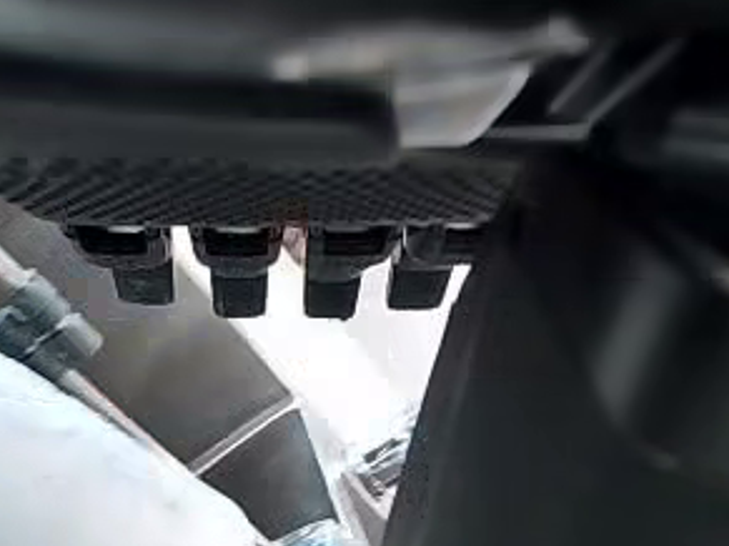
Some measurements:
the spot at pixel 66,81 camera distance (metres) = 0.050
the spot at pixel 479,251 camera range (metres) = 0.069
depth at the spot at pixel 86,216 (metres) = 0.085
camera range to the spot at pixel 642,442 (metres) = 0.047
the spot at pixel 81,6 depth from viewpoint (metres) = 0.046
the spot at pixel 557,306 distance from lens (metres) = 0.053
